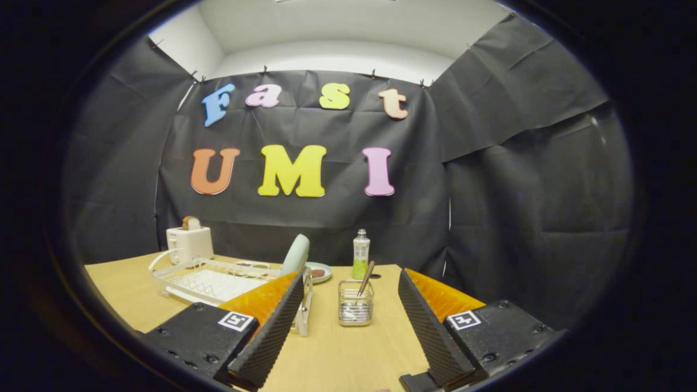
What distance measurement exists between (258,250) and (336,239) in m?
0.42

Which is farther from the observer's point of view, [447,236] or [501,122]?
[447,236]

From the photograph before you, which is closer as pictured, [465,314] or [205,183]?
[465,314]

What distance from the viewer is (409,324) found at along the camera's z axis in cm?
30.0

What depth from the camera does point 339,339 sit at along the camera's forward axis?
0.839 feet

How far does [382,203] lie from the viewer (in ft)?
3.34

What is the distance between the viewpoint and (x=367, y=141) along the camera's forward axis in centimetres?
106.5

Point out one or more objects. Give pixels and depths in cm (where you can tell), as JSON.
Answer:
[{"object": "plate", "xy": [295, 255]}, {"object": "dish rack", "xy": [204, 279], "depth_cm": 43.0}, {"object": "basket", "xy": [355, 310], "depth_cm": 32.3}, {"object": "spoon", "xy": [366, 278], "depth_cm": 38.2}]

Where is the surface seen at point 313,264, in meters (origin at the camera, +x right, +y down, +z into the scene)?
(-0.149, 0.331, 0.759)

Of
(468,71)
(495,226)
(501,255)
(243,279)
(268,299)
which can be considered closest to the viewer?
(268,299)

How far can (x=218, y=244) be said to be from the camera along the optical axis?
2.747 feet

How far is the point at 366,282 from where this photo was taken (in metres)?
0.38

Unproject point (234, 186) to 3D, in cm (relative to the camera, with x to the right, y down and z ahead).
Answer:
(-61.1, -6.1, 89.7)

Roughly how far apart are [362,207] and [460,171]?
0.60m

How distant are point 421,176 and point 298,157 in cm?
70.4

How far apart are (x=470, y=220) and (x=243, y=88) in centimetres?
165.7

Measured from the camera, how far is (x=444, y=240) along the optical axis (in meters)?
0.98

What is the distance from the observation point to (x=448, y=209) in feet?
3.33
